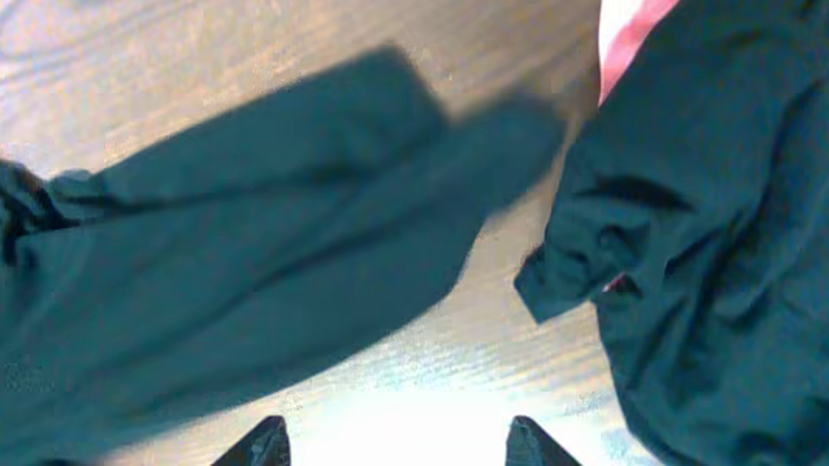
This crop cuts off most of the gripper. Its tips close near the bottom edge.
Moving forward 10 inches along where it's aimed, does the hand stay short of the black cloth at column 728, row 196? No
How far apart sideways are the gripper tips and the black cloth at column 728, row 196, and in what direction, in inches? 6.8 to the right
